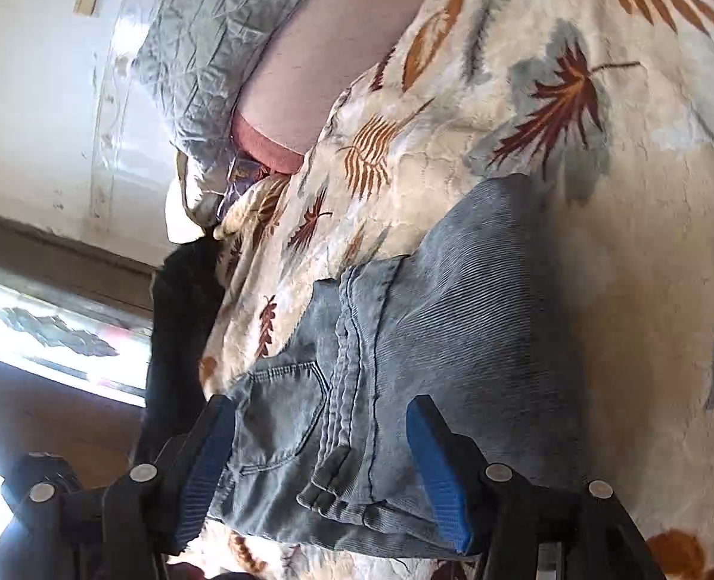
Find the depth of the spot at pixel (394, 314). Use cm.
About 21.8 centimeters
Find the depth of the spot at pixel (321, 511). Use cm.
About 21.8 centimeters
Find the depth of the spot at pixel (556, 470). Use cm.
About 11.6 centimeters
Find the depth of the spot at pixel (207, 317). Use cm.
About 78.5 centimeters
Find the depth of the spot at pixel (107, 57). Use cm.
About 69.1 centimeters
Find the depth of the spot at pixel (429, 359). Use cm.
About 17.3 centimeters
